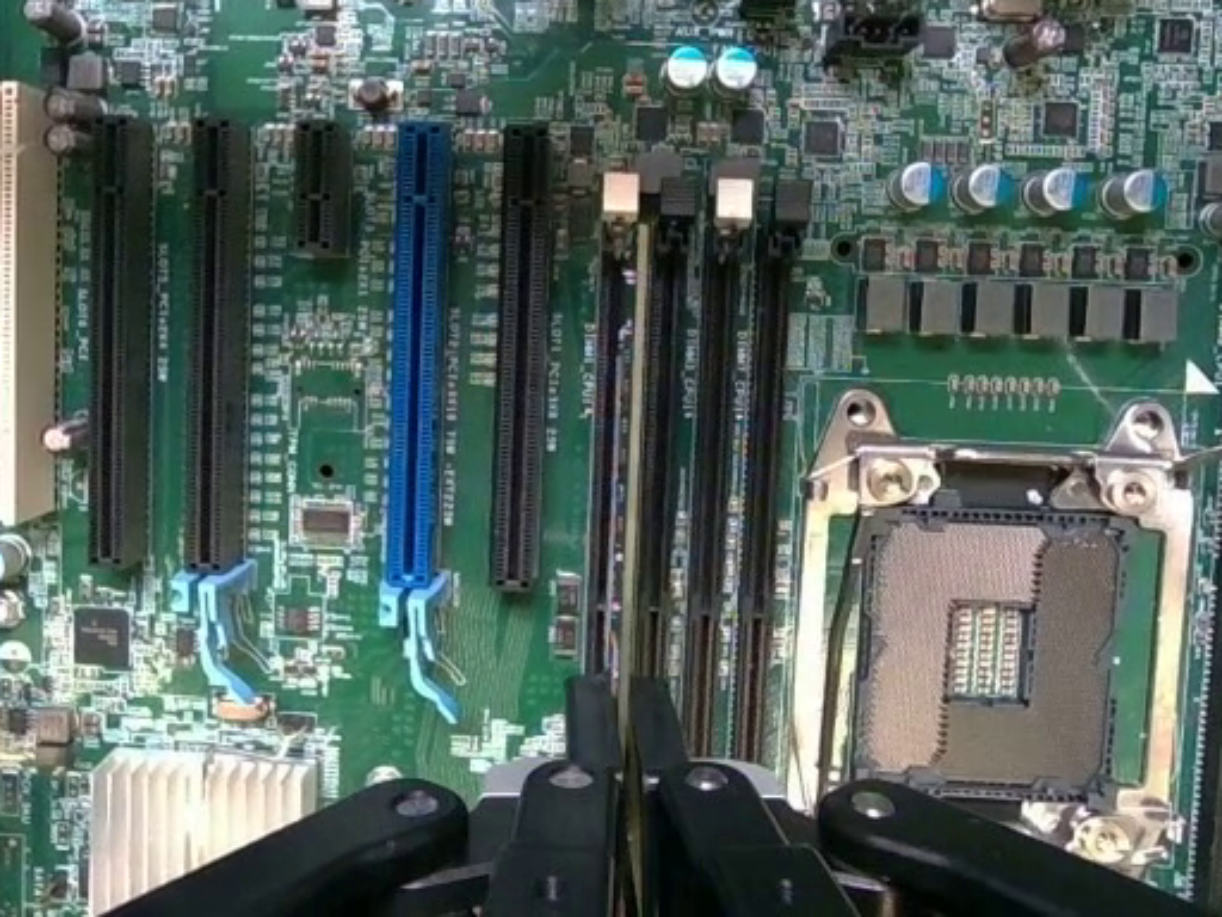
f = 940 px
Query: I need the width of the CPU socket. (Unit: cm)
Result: around 5.0 cm
Query: What depth does the camera see the CPU socket at in cm?
Result: around 18.8 cm
